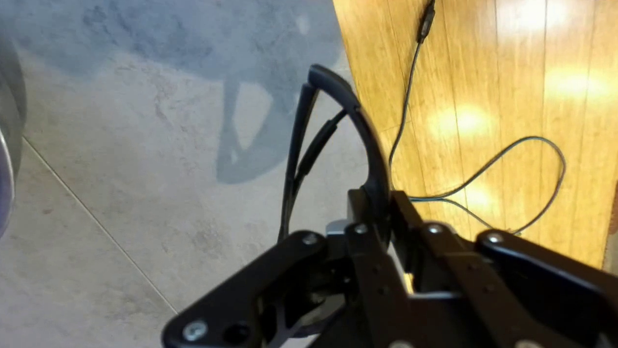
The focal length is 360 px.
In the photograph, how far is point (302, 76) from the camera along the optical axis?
242 millimetres

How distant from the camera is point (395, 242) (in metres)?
0.155

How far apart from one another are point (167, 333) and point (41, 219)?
10.40 inches

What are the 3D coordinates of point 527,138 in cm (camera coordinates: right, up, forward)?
(75.8, 12.4, 123.6)

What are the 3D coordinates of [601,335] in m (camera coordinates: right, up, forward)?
(0.074, -0.041, 0.090)

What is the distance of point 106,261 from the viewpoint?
0.308 m

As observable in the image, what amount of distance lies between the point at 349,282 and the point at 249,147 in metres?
0.169

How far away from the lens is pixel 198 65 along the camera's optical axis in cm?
23.0

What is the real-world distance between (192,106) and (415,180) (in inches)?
46.02

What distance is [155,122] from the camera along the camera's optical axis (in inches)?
9.76

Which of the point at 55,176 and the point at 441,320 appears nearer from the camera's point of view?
the point at 441,320

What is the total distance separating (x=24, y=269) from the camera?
303mm

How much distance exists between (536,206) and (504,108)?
511 millimetres

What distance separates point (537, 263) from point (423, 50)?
1.042 m

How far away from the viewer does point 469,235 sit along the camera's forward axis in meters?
1.488

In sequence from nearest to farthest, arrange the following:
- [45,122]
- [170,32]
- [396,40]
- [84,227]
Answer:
[170,32], [45,122], [84,227], [396,40]

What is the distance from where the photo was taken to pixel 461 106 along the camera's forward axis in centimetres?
114.8

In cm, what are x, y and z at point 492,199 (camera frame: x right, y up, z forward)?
(71.0, -9.8, 138.3)

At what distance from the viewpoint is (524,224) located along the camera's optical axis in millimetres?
1473

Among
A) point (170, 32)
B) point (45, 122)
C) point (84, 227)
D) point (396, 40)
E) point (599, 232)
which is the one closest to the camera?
point (170, 32)

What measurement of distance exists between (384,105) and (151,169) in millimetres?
956

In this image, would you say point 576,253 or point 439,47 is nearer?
point 439,47
